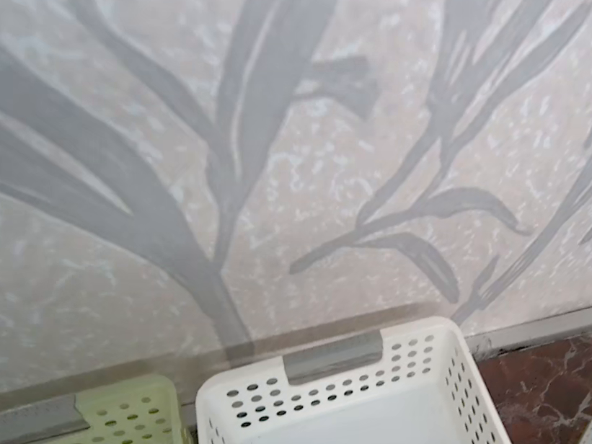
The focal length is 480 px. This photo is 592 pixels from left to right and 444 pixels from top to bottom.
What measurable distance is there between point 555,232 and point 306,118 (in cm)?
25.7

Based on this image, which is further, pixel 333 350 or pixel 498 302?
pixel 498 302

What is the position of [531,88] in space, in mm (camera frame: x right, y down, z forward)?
(158, -86, 313)

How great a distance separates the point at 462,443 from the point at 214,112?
0.312m

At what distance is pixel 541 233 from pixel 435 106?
0.178 metres

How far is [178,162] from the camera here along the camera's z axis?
32.2 centimetres

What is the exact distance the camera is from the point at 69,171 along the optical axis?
31.8 centimetres

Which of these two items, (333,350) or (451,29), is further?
(333,350)

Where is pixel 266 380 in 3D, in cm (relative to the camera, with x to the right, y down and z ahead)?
(-2.1, 11.6, 38.5)

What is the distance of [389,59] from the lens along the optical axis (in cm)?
29.2

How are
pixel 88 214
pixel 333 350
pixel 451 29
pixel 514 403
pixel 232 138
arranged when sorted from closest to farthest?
pixel 451 29
pixel 232 138
pixel 88 214
pixel 333 350
pixel 514 403

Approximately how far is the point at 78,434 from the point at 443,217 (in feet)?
1.036

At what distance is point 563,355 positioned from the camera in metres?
0.435

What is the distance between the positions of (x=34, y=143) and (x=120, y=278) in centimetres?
10.2

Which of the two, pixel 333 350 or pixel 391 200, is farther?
pixel 333 350

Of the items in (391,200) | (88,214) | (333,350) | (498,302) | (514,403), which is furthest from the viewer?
(498,302)

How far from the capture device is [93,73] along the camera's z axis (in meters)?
0.284

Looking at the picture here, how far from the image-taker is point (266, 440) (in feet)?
1.377

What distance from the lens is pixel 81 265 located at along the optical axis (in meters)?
0.362

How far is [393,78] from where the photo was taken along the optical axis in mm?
300

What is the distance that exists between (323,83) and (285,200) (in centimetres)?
8.2

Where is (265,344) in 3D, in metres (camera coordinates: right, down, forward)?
(-0.024, 0.103, 0.446)

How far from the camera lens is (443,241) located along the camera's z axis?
0.396m
